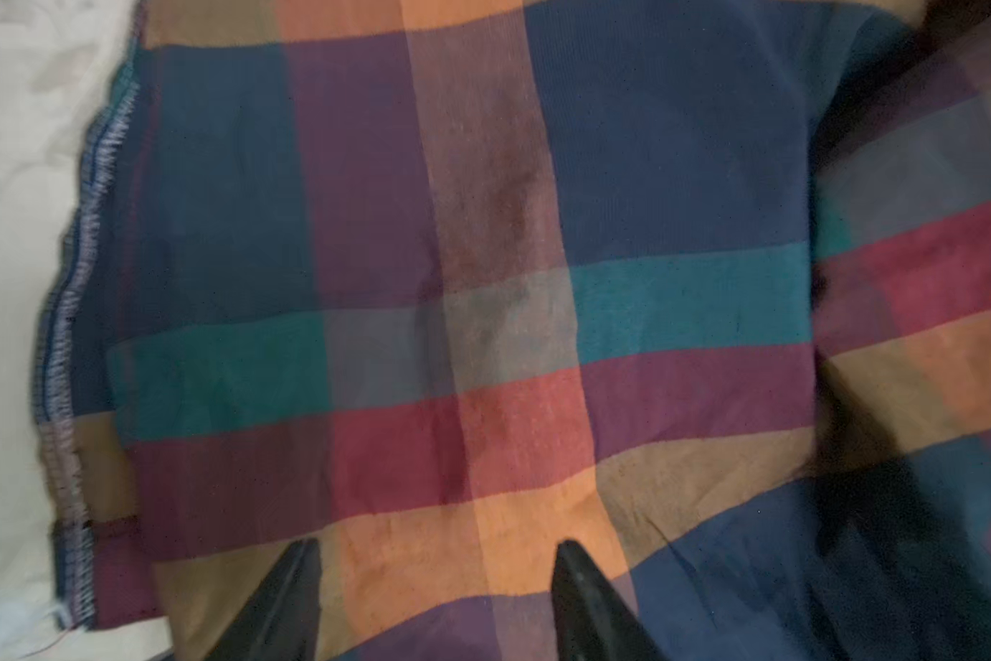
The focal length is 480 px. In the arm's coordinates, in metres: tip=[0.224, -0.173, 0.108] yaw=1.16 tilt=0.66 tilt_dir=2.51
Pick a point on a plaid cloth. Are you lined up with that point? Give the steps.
Plaid cloth: pixel (429, 323)
Where the gripper would land if lowered vertically: (390, 487)
Gap right in the picture: about 0.013 m
Gap up in the picture: about 0.055 m
Picture right, in the arm's axes = (cos(yaw), sin(yaw)) = (cos(1.16), sin(1.16)) = (0.399, 0.917)
Picture up, in the arm's axes = (-sin(yaw), cos(yaw)) = (-0.917, 0.399)
Move = gap right * picture right + gap up * picture up = 0.013 * (0.399, 0.917) + 0.055 * (-0.917, 0.399) = (-0.045, 0.034) m
Goal = tip + move = (0.224, -0.173) + (-0.045, 0.034) = (0.179, -0.139) m
Length of the move = sqrt((-0.045)^2 + 0.034^2) = 0.056 m
Lined up (within 0.02 m)? 0.056 >= 0.02, so no
